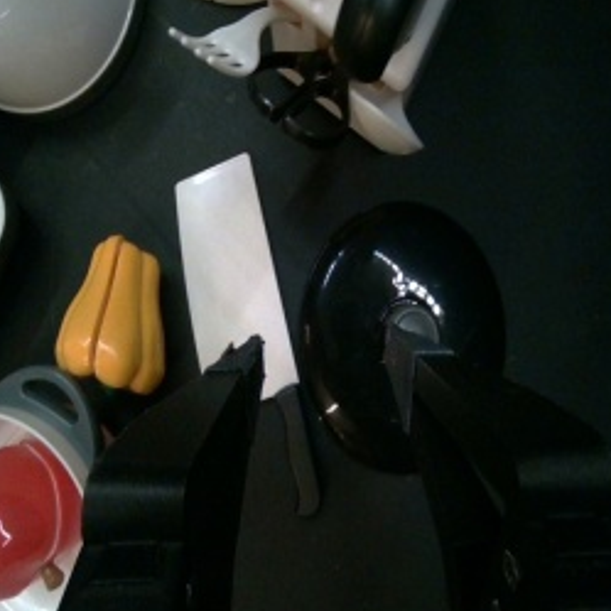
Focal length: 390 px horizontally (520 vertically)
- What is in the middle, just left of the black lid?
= a toy cleaver
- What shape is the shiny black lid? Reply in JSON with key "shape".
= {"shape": "round"}
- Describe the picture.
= A black gripper is over a dark surface with a white-bladed toy cleaver, a shiny black lid, a yellow toy pepper, a red item in a container, and a bunch of utensils at the top.
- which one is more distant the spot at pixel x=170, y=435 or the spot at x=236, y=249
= spot at x=236, y=249
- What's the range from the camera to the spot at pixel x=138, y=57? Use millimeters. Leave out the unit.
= 226
